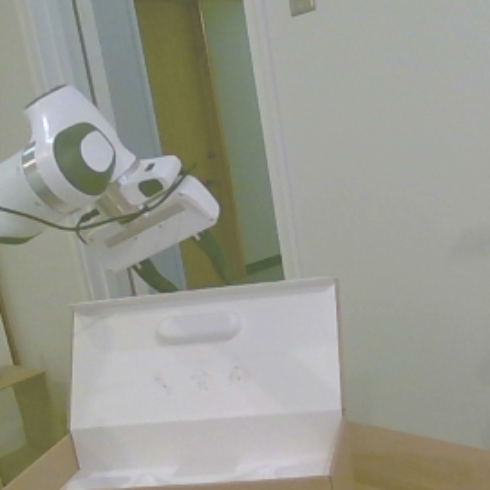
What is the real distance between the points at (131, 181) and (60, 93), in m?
0.135
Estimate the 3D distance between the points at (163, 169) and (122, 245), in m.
0.141
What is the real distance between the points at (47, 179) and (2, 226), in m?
0.091
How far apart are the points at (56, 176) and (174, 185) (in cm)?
16.7
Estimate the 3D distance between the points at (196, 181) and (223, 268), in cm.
13.6
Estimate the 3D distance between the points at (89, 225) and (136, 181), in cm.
13.0
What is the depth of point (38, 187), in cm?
83.6
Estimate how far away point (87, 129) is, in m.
0.865
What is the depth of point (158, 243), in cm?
101.3
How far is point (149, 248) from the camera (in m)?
1.020
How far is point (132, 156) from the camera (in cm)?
95.6
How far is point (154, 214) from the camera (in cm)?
98.7
